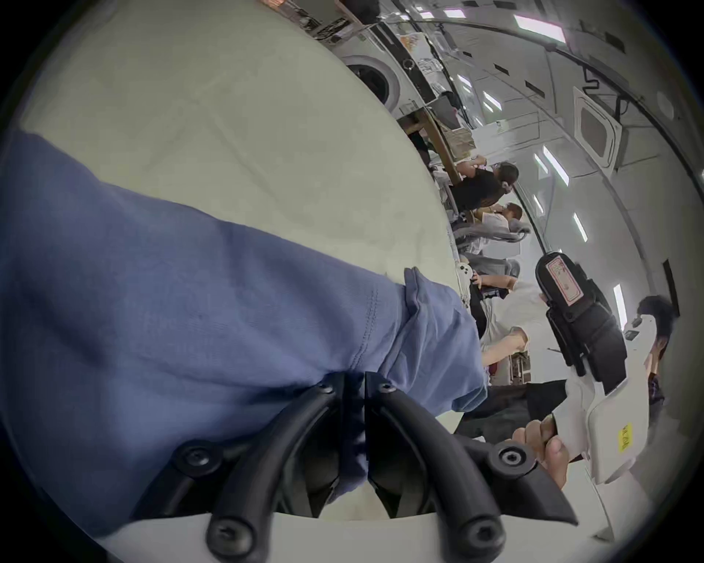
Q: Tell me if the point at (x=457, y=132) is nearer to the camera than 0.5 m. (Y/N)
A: N
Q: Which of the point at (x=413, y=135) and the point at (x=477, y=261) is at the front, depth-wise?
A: point at (x=413, y=135)
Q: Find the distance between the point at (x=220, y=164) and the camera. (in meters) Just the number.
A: 0.08
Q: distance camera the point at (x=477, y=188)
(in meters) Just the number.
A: 1.29
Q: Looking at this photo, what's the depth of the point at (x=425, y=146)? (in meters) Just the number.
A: 1.46
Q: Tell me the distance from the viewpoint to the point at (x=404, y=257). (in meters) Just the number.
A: 0.25
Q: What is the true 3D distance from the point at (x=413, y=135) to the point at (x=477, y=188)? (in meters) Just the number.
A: 0.68
